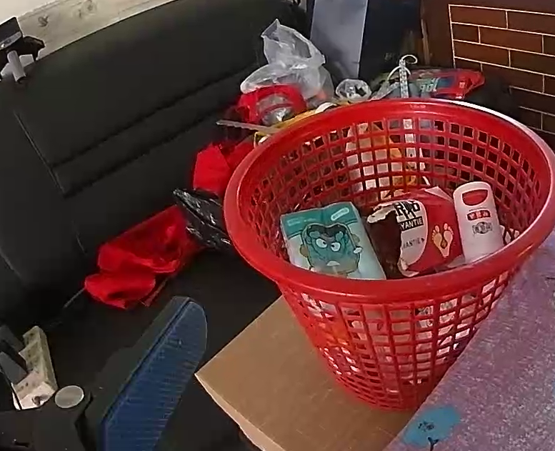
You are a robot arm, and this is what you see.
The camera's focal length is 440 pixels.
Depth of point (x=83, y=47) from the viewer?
37.7 in

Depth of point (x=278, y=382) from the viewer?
14.5 in

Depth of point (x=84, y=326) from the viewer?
31.5 in

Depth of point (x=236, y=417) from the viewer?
14.7 in

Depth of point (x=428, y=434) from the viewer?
6.1 in

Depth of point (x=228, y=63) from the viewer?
43.0 in

